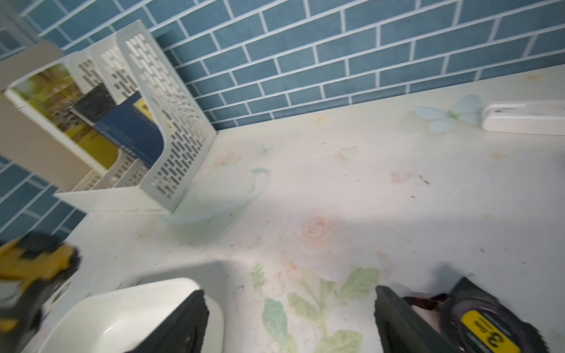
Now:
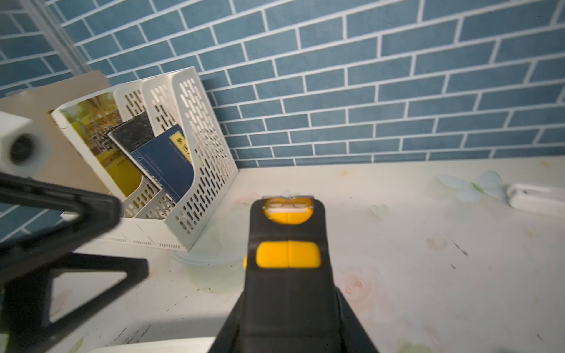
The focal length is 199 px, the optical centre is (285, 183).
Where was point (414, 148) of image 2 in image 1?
[392, 82]
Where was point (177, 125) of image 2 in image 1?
[139, 90]
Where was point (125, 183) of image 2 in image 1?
[103, 157]
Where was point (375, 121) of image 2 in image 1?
[346, 56]
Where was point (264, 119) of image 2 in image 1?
[231, 72]
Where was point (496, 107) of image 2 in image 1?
[480, 16]
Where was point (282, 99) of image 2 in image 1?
[244, 45]
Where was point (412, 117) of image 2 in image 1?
[386, 45]
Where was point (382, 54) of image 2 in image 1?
out of view
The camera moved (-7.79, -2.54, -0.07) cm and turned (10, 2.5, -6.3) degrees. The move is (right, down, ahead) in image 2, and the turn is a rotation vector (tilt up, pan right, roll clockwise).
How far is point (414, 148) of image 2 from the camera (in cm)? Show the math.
In image 1: (392, 82)
Lens distortion: small, but non-square pixels can throw off triangulation
Depth ≈ 49.1 cm
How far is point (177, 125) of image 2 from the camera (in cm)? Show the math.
In image 1: (139, 90)
Lens distortion: small, but non-square pixels can throw off triangulation
Depth ≈ 47.1 cm
